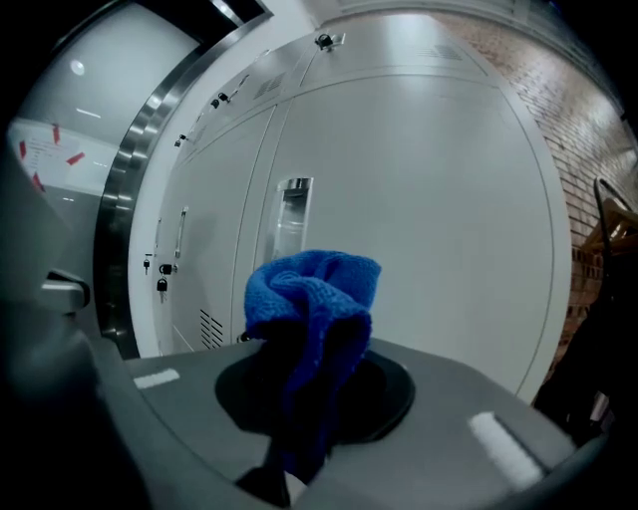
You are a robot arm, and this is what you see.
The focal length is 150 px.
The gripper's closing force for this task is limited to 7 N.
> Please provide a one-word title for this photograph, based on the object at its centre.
Cloth
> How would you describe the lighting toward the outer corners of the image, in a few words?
Very dark, heavily shadowed corners
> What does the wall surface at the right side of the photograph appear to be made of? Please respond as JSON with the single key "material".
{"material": "brick"}
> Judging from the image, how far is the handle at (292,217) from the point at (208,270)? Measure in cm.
15.2 centimeters
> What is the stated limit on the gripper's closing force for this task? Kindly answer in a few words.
7 N
